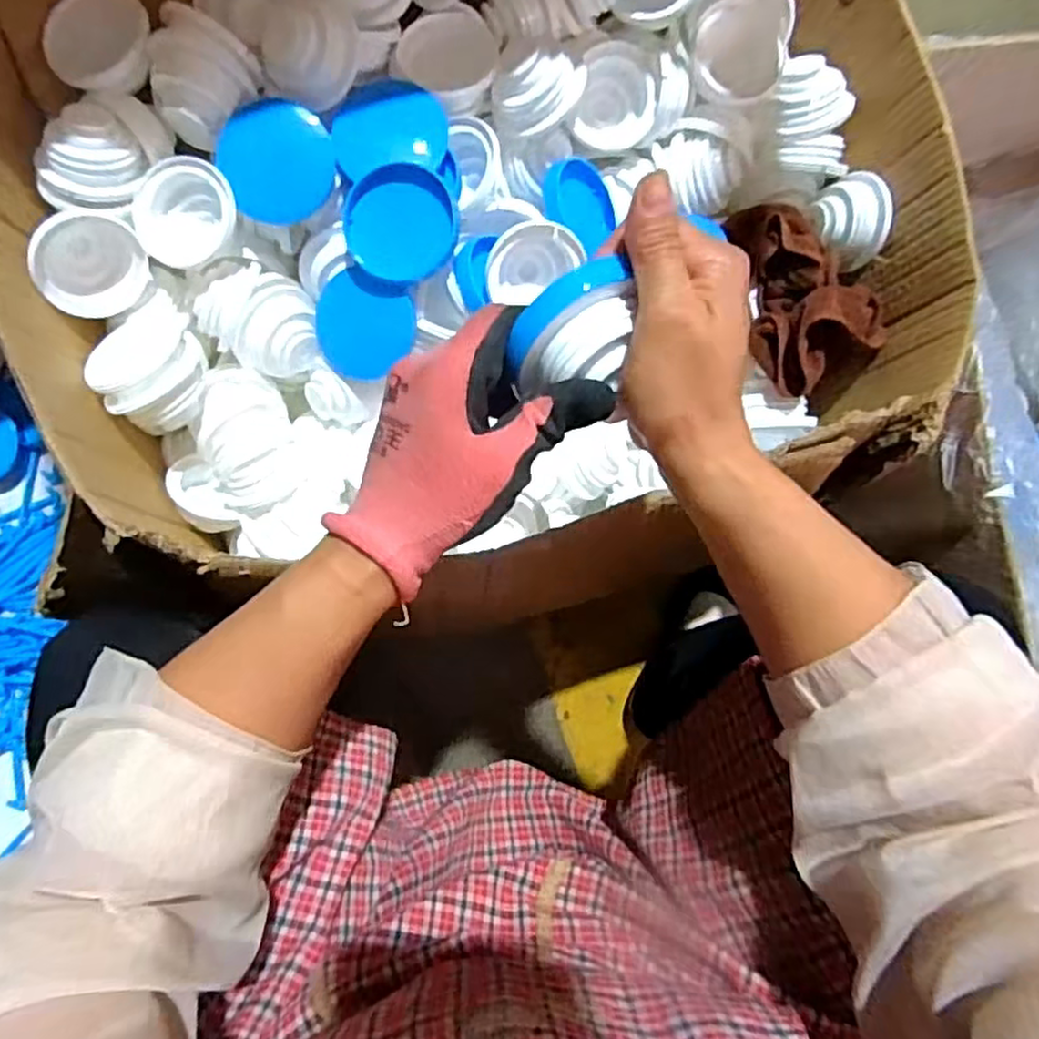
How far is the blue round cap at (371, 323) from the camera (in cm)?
54.1
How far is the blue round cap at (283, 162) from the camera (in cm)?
52.1
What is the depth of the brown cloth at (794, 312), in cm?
54.3
